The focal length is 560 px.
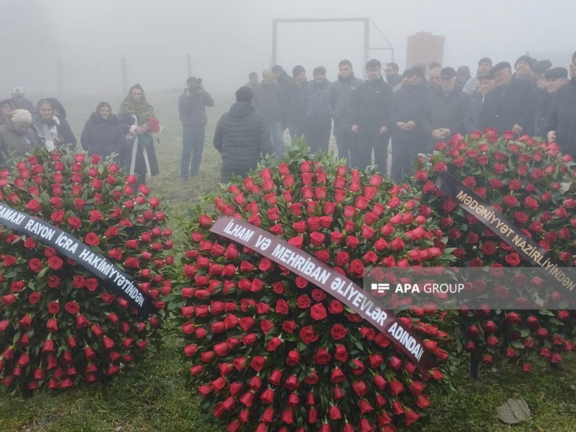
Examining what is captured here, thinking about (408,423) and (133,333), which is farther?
(133,333)

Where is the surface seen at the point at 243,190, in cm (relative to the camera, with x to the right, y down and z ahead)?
(-29, -16, 363)

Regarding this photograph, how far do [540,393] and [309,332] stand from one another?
7.71ft

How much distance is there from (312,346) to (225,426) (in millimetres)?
811

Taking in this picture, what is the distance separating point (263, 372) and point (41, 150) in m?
2.65

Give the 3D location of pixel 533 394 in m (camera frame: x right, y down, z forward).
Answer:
(1.84, 1.34, 4.18)

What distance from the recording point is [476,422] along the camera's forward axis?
393 centimetres

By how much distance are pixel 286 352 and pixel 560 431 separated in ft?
7.03

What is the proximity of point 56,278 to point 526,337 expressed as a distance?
10.5ft

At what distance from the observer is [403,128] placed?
967cm

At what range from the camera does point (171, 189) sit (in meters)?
11.7

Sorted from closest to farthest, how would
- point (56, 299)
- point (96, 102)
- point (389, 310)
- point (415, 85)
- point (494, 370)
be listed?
1. point (389, 310)
2. point (56, 299)
3. point (494, 370)
4. point (415, 85)
5. point (96, 102)

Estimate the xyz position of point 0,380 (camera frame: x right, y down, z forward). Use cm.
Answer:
(-211, 121, 417)

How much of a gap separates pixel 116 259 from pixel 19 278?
0.61 meters

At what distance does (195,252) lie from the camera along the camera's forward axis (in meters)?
3.34

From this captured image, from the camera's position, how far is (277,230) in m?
3.10

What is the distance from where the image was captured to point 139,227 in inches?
164

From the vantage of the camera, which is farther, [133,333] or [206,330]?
[133,333]

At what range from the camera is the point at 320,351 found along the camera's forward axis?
2861 mm

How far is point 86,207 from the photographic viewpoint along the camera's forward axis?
3.96 m

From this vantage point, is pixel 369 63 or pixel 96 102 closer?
pixel 369 63

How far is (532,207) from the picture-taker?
387 centimetres

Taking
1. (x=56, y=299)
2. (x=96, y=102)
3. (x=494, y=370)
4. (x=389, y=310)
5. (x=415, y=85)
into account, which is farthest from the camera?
(x=96, y=102)
